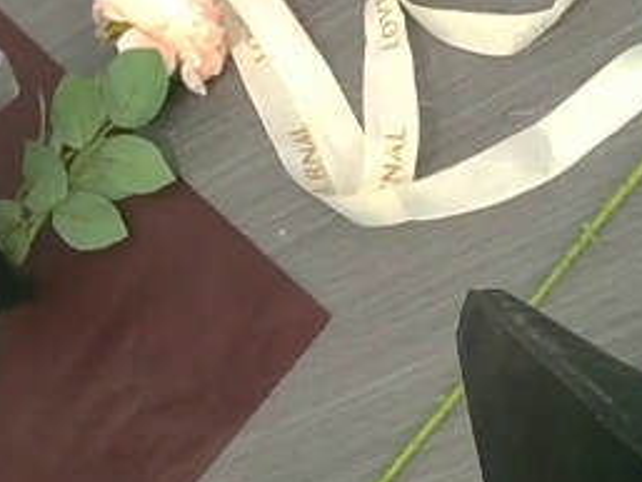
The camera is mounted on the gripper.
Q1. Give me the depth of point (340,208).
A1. About 46.9 centimeters

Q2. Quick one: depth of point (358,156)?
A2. About 48.3 centimeters

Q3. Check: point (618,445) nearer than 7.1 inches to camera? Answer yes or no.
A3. Yes

